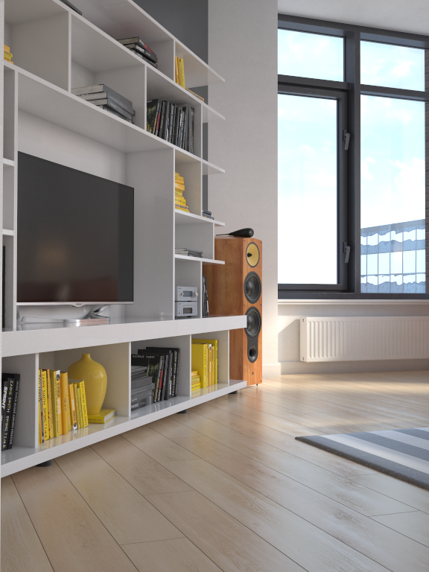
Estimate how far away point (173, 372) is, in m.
3.53
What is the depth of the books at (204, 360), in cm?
413.2
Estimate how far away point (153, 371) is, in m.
3.41
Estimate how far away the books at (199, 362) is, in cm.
397.5
